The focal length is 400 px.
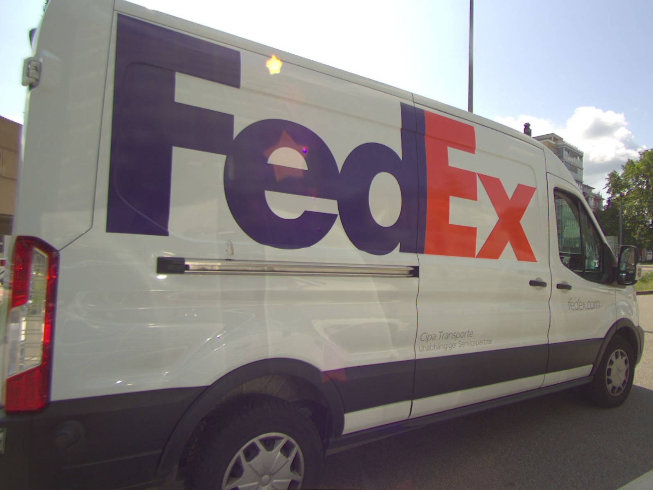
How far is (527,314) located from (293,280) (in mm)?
2091

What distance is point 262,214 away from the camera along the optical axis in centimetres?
197

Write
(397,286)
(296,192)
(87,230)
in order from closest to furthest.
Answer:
(87,230)
(296,192)
(397,286)

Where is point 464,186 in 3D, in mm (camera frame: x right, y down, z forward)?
(953, -385, 2777)

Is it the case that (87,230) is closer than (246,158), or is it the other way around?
(87,230)

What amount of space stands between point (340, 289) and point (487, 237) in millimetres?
1335

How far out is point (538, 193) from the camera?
10.8 feet

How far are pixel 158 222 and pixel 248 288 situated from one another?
0.49 metres

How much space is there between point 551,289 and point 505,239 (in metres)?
0.71

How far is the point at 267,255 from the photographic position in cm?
197

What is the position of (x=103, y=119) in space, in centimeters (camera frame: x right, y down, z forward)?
(-90, -48, 161)

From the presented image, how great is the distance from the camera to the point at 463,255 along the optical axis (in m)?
2.75

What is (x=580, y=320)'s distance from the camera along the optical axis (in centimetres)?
362

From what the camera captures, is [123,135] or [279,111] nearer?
[123,135]

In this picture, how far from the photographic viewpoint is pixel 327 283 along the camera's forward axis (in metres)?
2.12

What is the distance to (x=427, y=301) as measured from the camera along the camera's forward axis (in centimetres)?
255

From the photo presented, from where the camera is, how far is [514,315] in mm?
3015

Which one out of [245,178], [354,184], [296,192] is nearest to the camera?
[245,178]

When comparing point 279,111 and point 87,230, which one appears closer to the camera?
point 87,230

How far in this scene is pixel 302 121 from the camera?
6.83 feet

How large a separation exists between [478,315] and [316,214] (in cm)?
143

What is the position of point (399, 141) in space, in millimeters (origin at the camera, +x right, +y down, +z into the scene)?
(448, -607, 2462)

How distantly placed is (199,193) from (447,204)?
1609 millimetres
